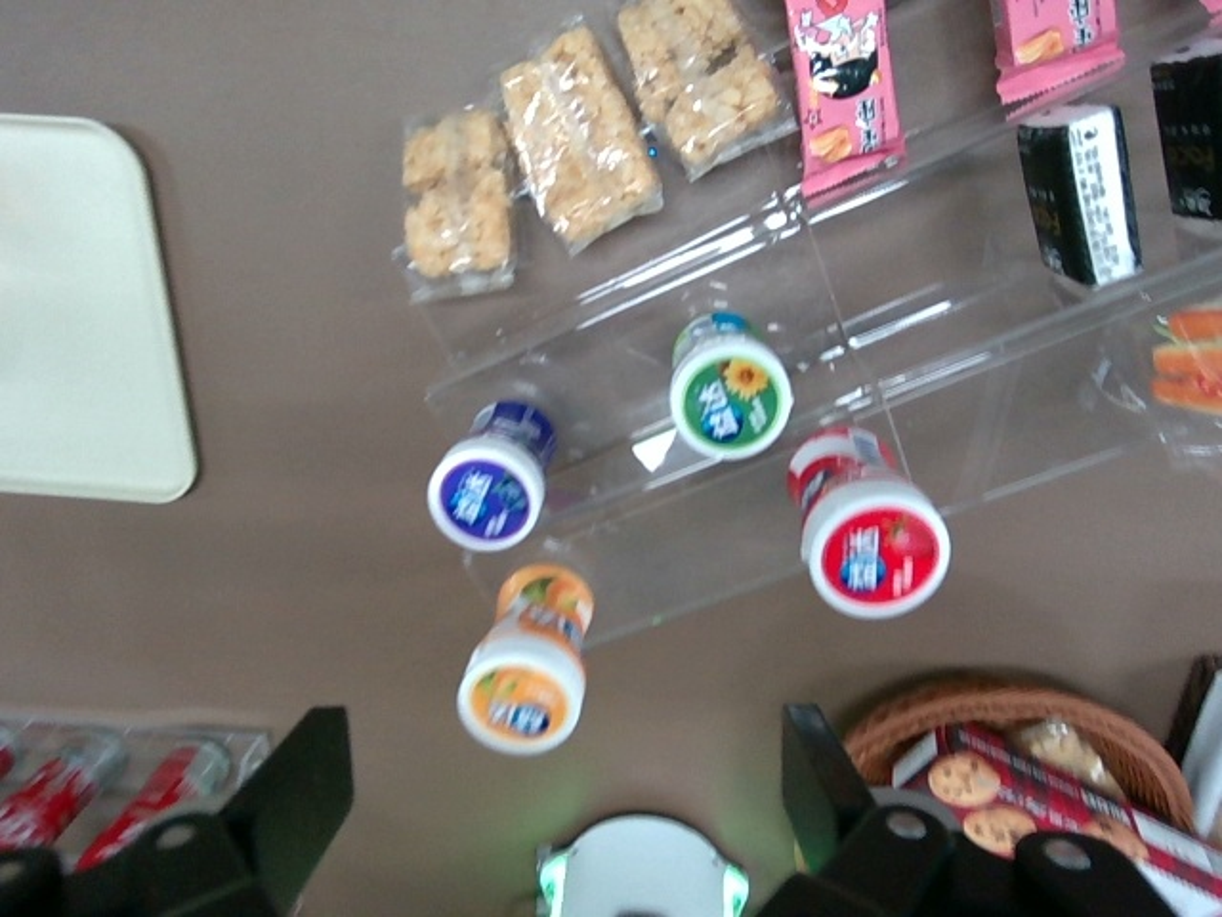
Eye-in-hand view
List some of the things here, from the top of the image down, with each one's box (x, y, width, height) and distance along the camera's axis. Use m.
- pink snack packet: [787, 0, 118, 199], 0.371 m
- clear acrylic display rack: [422, 0, 800, 646], 0.474 m
- wrapped rice cracker bar: [500, 25, 163, 229], 0.419 m
- small black box: [1018, 105, 124, 182], 0.312 m
- white tray: [0, 115, 197, 387], 0.535 m
- brown wicker basket: [846, 676, 347, 159], 0.542 m
- red cookie box: [892, 724, 330, 193], 0.501 m
- red soda can: [0, 730, 126, 120], 0.623 m
- red soda can: [76, 739, 155, 132], 0.619 m

